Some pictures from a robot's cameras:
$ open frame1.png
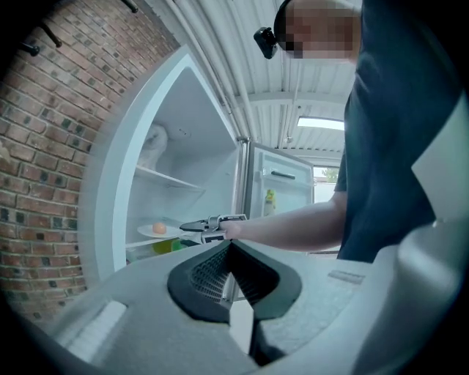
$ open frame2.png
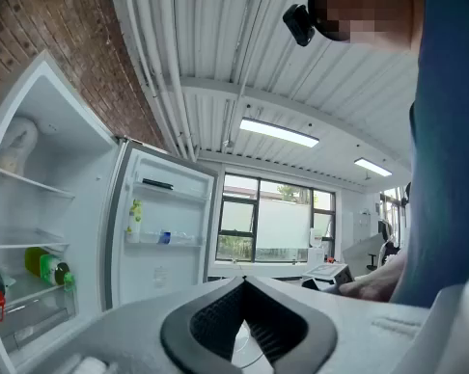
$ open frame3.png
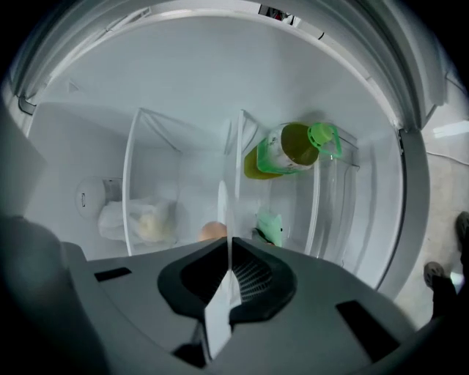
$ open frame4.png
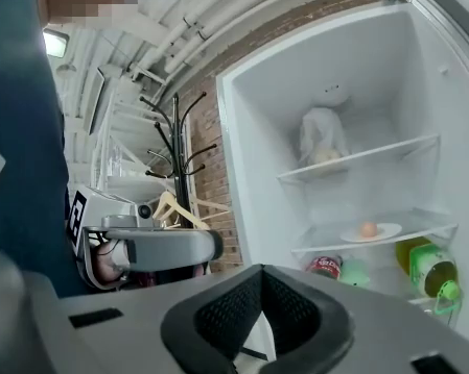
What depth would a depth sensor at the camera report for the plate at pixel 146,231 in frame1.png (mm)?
305mm
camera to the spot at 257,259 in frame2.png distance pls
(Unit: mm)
3082mm
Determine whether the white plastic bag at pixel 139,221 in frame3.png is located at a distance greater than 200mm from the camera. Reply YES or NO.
YES
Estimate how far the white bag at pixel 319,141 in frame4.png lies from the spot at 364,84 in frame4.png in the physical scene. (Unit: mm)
214mm
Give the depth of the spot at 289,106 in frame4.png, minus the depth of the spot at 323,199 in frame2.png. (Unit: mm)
-3218mm
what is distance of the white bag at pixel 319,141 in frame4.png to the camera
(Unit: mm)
425mm
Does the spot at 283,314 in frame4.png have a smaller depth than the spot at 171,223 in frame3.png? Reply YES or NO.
YES
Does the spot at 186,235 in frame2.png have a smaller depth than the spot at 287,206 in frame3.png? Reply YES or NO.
NO
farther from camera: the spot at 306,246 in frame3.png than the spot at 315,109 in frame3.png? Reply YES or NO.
YES
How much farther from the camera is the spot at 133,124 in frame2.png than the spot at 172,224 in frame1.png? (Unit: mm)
875mm
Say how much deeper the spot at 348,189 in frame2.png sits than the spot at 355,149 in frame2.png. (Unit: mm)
1210mm
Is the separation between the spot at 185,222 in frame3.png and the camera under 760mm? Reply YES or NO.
YES
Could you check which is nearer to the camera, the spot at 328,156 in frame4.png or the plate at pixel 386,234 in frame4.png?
the plate at pixel 386,234 in frame4.png
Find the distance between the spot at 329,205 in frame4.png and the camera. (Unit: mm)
549mm
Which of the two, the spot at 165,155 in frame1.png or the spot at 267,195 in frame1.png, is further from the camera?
the spot at 165,155 in frame1.png
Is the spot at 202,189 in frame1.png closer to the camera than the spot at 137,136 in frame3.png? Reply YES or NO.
NO
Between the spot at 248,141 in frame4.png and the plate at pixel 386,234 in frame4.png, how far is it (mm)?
380mm
